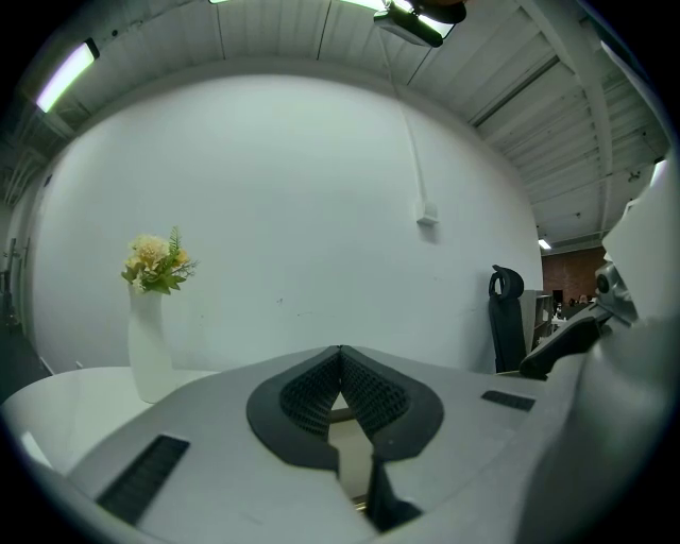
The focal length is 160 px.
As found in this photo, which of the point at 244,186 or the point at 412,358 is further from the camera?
the point at 412,358

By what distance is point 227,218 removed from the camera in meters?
0.442

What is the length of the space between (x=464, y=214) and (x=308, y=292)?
84.1 centimetres

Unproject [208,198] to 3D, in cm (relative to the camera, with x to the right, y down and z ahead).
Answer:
(-44.5, -24.7, 43.1)

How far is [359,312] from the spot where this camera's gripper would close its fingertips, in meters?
0.407

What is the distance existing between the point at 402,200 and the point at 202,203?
73.6cm

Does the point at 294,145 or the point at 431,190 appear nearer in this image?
the point at 294,145

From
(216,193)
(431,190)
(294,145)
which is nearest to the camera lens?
(216,193)

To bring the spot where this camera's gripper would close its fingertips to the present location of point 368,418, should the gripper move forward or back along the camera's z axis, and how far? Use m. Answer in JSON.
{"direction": "back", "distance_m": 0.044}

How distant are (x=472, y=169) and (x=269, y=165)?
118.2 centimetres

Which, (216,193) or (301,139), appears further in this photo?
(301,139)

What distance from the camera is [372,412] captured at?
65mm

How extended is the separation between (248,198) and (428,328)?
80.4 cm

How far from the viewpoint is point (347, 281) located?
50.5cm

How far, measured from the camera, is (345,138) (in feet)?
1.855

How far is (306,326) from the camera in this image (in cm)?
46.5

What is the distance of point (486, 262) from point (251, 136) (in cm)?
125.6

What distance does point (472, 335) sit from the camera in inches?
24.25

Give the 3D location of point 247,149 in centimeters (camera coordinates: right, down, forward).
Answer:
(-35.0, -46.0, 47.3)

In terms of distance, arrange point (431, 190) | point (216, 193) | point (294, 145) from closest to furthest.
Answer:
point (216, 193)
point (294, 145)
point (431, 190)

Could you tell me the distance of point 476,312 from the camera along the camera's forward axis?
0.633 meters

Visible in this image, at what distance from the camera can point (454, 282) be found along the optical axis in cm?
60.9

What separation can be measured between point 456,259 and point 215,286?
36.56 inches

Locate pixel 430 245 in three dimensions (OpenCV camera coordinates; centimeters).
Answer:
(37.0, -9.8, 59.4)

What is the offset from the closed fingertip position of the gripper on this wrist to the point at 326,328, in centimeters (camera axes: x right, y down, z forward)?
(-4.7, 12.8, 36.7)

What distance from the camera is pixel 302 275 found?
18.78 inches

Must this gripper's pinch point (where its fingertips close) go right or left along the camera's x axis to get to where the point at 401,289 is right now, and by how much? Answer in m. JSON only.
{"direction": "right", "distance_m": 0.211}
